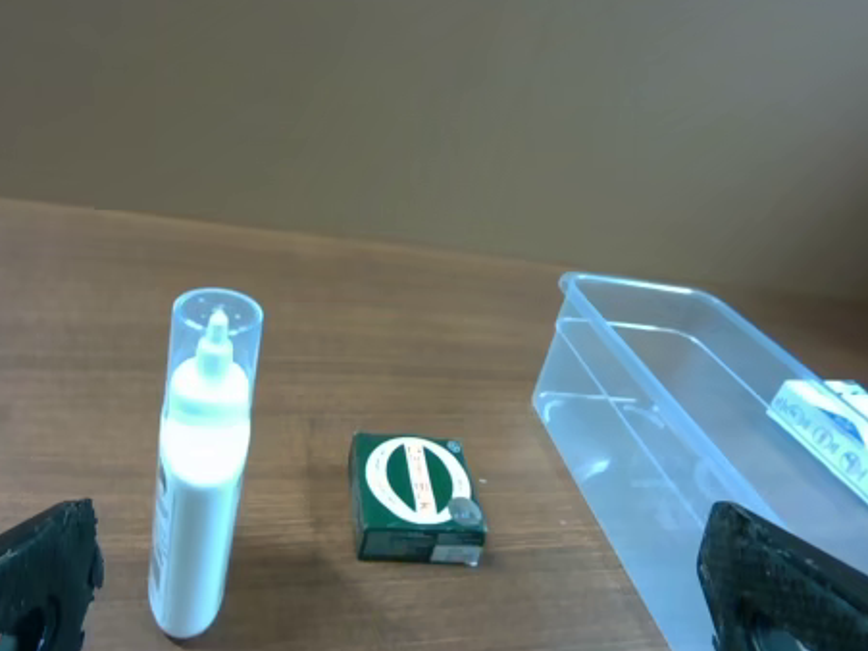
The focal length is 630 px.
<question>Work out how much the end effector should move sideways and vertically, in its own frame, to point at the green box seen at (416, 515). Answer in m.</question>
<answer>Right 0.007 meters, down 0.149 meters.</answer>
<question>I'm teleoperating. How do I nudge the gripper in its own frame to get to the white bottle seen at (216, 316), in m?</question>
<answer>Left 0.061 meters, down 0.020 meters, forward 0.114 meters.</answer>
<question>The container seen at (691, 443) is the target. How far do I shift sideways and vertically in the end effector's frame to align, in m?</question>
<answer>Right 0.129 meters, down 0.102 meters.</answer>
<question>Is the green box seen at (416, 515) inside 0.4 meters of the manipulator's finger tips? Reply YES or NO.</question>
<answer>YES.</answer>
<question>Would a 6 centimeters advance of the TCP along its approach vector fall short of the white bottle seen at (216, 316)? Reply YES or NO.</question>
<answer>YES.</answer>
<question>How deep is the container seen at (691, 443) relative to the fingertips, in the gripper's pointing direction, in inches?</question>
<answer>6.0 inches.</answer>
